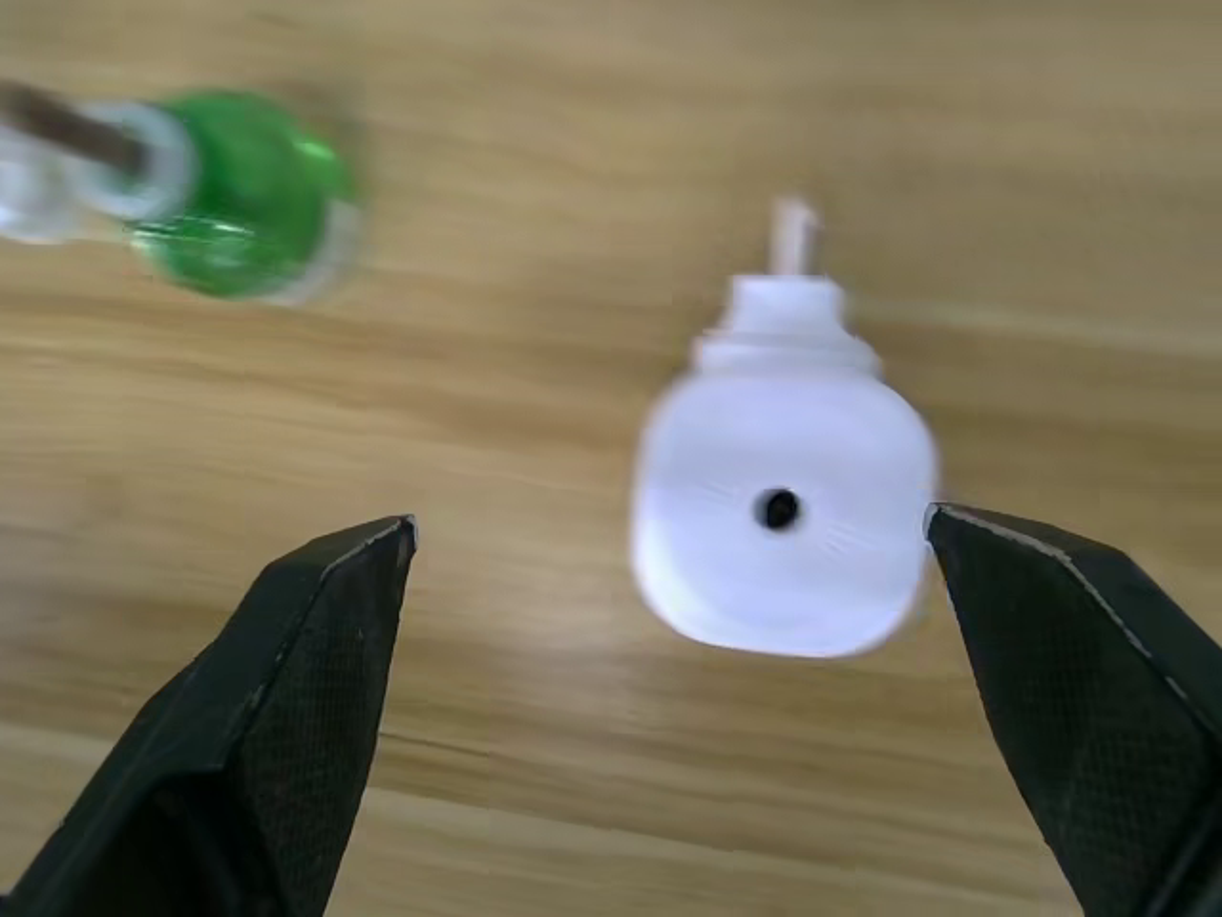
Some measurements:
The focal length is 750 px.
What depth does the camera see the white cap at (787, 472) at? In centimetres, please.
12.5 centimetres
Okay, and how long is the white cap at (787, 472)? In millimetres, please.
69 millimetres
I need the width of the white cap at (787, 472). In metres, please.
0.048 metres
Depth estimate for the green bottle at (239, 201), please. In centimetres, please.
14.4 centimetres
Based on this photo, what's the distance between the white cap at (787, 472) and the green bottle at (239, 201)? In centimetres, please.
11.6 centimetres
